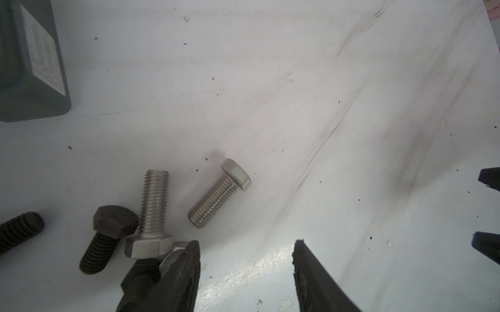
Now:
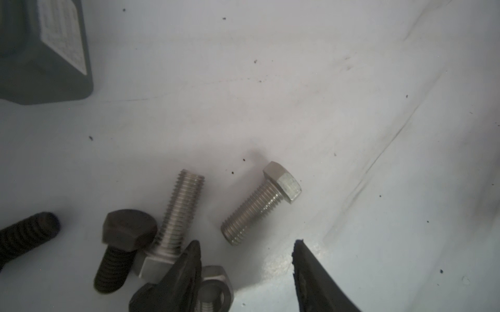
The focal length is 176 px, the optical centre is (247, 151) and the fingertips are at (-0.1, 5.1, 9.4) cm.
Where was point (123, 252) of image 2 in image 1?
[109, 239]
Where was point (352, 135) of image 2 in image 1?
[296, 135]
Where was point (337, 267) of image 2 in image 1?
[288, 241]
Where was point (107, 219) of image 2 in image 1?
[98, 211]
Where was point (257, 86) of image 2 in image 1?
[215, 98]
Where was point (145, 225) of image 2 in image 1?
[130, 218]
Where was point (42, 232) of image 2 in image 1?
[31, 228]
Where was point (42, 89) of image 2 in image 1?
[27, 109]
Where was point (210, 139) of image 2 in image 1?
[176, 143]
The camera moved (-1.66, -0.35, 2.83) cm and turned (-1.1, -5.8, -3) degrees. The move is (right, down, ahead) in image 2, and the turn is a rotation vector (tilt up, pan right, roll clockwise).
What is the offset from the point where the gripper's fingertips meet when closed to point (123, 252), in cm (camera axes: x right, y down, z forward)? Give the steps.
In image 1: (109, 239)
Lens distortion: small
Corrected for the turn = (109, 239) rotated by (1.1, 5.8, 3) degrees = (133, 223)
Disparity in y = 223 - 252 = -29 px
Pixels from centre = 223 - 151 = 72 px
Depth = (focal length · move down - pixels from centre · move ahead) / disparity = (176 · (-0.35) - 72 · 2.83) / (-29) = (-61.6 - 203.76) / (-29) = -265.36 / (-29) = 9.2 cm
Right of the camera ≈ -6.5 cm
Down from the camera ≈ 4.9 cm
Offset = (right, down, depth) - fingertips = (-6.5, 4.9, 9.2) - (-0.1, 5.1, 9.4) = (-6.4, -0.2, -0.2) cm
Between the fingers? no
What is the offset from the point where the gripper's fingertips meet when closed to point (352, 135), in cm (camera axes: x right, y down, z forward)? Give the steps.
In image 1: (296, 135)
Lens distortion: small
Corrected for the turn = (296, 135) rotated by (1.1, 5.8, 3) degrees = (317, 134)
Disparity in x = 317 - 352 = -35 px
Pixels from centre = 317 - 247 = 70 px
Depth = (focal length · move right - pixels from centre · move ahead) / disparity = (176 · (-1.66) - 70 · 2.83) / (-35) = (-292.16 - 198.1) / (-35) = -490.26 / (-35) = 14.0 cm
Right of the camera = (x - centre x) · depth / focal length = (352 - 247) · 14.0 / 176 = 8.4 cm
Down from the camera = (y - centre y) · depth / focal length = (135 - 151) · 14.0 / 176 = -1.3 cm
Offset = (right, down, depth) - fingertips = (8.4, -1.3, 14.0) - (-0.1, 5.1, 9.4) = (8.5, -6.4, 4.6) cm
Between the fingers? no
